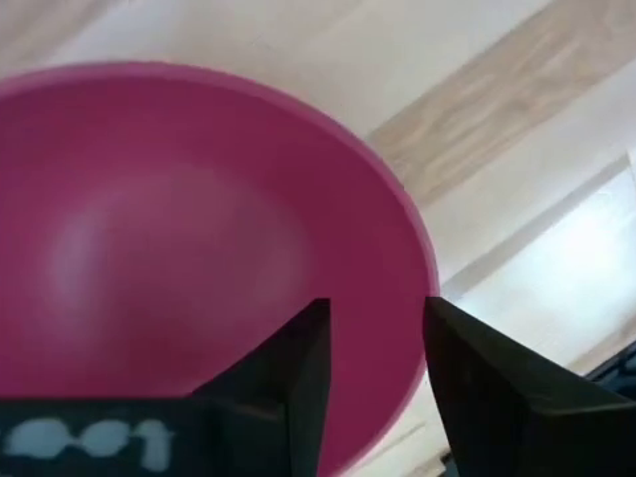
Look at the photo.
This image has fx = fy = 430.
**Question:** Has pixel (447, 19) got more than 10 inches of space between it and the camera? (Y/N)
**Answer:** N

**Question:** Pixel (525, 273) vs pixel (408, 118): how much deeper into the scene is the first?
**Answer:** 2.1 inches

**Question:** How long would a straight line from pixel (408, 118) to pixel (549, 155) be?
**Answer:** 3.1 inches

**Question:** Tell me how far into the scene pixel (616, 127) sits, measured from the camera.
**Answer:** 7.9 inches

